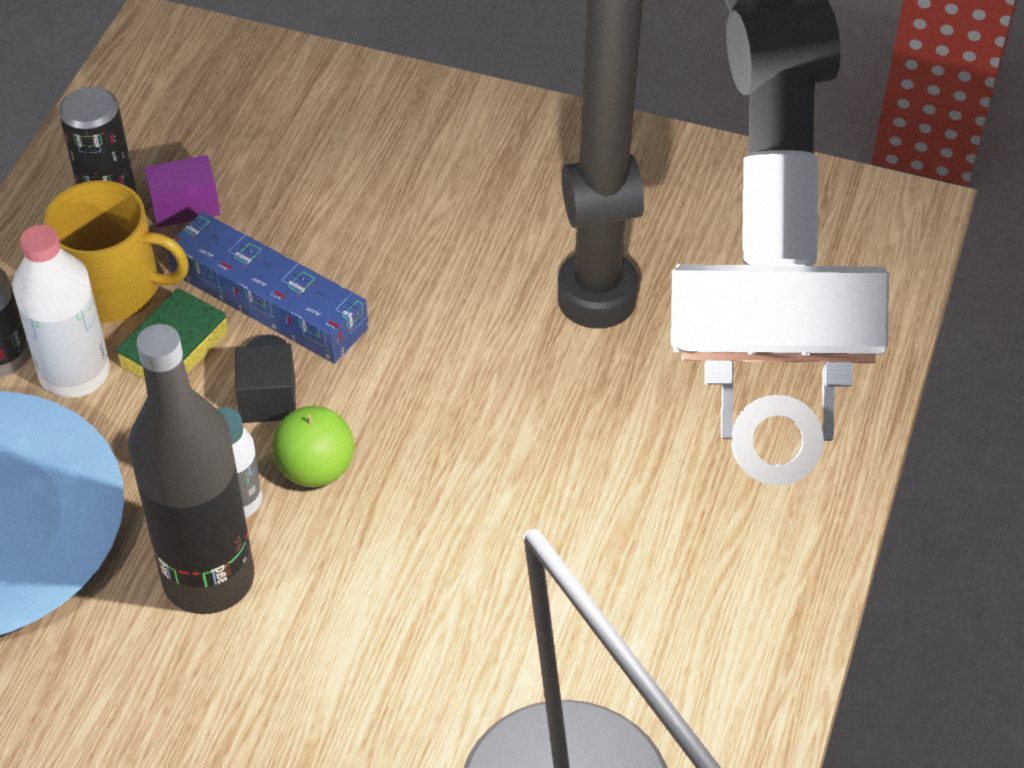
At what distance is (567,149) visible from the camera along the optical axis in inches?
77.70

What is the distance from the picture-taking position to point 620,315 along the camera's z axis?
1.82 metres

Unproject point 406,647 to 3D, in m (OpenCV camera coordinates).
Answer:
(-0.084, 0.210, 1.628)

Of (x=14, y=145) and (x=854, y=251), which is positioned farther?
(x=14, y=145)

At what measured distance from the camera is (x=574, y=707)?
1574mm

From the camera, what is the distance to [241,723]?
158.5cm

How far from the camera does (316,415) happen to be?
169.4 centimetres

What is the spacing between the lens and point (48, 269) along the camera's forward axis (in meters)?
1.68

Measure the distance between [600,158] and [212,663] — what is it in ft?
1.69

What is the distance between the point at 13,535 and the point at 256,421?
226mm

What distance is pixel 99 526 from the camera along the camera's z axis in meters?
1.68

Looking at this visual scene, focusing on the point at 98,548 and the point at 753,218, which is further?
the point at 98,548

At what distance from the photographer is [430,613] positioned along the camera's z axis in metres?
1.65

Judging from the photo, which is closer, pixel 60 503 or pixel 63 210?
pixel 60 503

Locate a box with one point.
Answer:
[271,288]

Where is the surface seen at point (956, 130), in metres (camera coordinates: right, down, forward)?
(0.599, -0.342, 2.750)

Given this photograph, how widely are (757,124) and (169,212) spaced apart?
761 mm

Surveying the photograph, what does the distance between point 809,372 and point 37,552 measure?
681 millimetres
